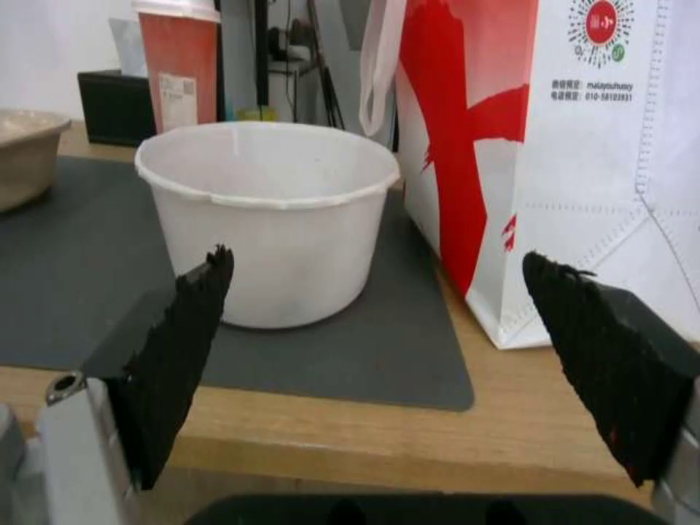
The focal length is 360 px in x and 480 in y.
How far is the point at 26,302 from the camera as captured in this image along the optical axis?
33.2cm

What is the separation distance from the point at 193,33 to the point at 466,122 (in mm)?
293

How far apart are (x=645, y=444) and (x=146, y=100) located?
2.493 ft

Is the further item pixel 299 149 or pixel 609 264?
pixel 299 149

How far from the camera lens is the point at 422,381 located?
0.273 metres

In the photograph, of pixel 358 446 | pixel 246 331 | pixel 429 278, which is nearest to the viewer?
pixel 358 446

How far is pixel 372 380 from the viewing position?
268 mm

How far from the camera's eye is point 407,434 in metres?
0.236

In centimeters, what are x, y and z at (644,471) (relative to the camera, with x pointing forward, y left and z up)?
(8.0, -6.7, -3.7)

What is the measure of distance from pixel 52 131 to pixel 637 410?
0.588 m

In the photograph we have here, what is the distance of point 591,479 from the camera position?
22.5 cm

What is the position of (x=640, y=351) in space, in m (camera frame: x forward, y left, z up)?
(0.080, -0.066, -0.016)

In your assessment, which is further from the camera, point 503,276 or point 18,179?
point 18,179

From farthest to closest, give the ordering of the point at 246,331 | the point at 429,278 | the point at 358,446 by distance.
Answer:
1. the point at 429,278
2. the point at 246,331
3. the point at 358,446

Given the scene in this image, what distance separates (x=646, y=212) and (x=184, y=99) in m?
0.447

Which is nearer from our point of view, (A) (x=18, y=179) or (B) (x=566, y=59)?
(B) (x=566, y=59)

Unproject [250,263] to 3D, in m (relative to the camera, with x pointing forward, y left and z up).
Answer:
(0.259, 0.072, -0.003)

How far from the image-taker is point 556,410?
26.5cm

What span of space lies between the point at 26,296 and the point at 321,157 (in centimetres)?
31.3

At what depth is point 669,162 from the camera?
273mm

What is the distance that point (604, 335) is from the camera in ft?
0.296

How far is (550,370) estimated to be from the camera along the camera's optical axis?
29.7 cm

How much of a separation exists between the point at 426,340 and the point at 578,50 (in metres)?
0.200
